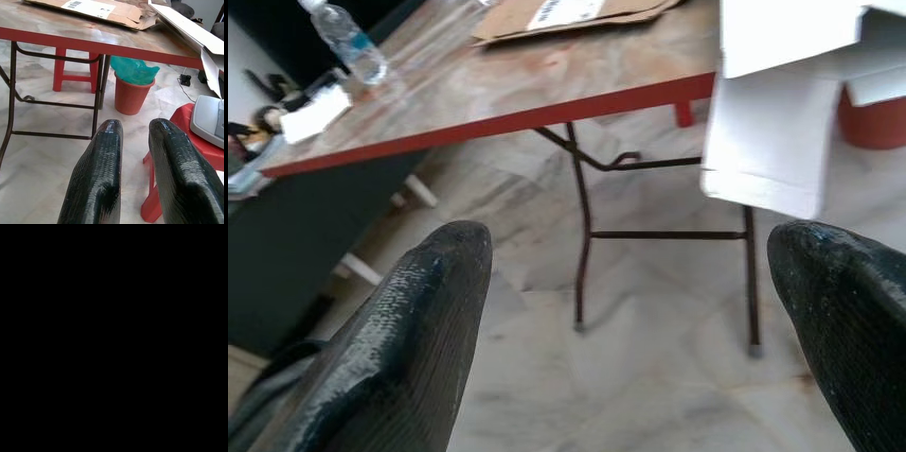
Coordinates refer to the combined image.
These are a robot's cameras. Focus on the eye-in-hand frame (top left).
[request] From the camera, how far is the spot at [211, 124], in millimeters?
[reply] 612 mm
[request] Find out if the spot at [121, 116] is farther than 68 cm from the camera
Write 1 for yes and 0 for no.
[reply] 1
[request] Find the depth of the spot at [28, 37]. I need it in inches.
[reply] 12.2 in
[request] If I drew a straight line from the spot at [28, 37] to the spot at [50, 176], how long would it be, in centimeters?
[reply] 73.2 cm
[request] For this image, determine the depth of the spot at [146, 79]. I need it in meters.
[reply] 1.148 m
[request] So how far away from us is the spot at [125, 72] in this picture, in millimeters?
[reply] 1143 mm
